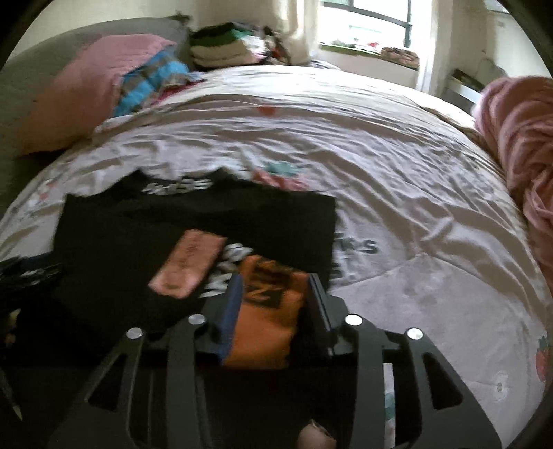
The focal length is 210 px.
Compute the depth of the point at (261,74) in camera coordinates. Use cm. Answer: The depth of the point at (261,74) is 89.2 cm.
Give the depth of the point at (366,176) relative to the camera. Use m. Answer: From the lens, the point at (366,176) is about 0.258 m away.
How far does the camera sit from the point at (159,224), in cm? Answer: The z-distance from the camera to the point at (159,224) is 20.5 cm.
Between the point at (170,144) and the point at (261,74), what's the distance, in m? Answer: The 3D distance between the point at (170,144) and the point at (261,74) comes to 0.848 m.
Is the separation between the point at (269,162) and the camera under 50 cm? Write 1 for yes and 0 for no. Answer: 1
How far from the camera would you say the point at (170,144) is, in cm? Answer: In camera coordinates, the point at (170,144) has a depth of 34.4 cm.
